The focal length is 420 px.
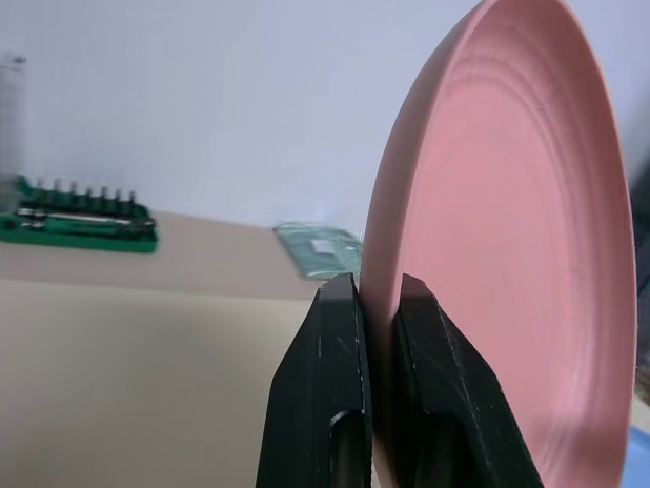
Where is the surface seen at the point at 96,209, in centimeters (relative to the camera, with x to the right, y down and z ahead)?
(-27.1, -4.0, 49.6)

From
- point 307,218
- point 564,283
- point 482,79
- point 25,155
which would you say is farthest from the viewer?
point 307,218

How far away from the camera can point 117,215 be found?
0.501 m

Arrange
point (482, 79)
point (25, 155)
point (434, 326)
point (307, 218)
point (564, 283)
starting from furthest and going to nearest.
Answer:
point (307, 218) > point (25, 155) > point (564, 283) > point (482, 79) > point (434, 326)

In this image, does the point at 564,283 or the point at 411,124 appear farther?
the point at 564,283

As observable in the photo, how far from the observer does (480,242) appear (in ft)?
0.486

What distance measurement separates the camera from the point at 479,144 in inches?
5.73

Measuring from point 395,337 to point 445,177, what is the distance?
75 mm

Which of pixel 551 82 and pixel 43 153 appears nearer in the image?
pixel 551 82

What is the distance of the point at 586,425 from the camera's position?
19.4 centimetres

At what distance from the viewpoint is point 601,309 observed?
210 millimetres

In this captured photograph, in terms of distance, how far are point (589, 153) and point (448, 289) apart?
11.8 centimetres

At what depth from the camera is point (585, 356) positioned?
20.7 centimetres

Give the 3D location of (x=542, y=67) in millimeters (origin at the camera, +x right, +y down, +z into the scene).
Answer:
(83, -68, 159)

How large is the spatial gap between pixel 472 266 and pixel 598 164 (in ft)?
0.341

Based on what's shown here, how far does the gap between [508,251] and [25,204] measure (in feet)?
1.604

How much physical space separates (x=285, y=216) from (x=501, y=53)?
563mm

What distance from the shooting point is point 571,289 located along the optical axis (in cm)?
20.7

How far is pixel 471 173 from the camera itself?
143 millimetres

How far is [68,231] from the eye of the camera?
17.37 inches

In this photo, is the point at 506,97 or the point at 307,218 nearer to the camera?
the point at 506,97

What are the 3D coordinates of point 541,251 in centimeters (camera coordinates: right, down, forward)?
(9.8, 0.4, 18.7)

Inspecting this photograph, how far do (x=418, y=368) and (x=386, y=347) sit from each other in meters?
0.010
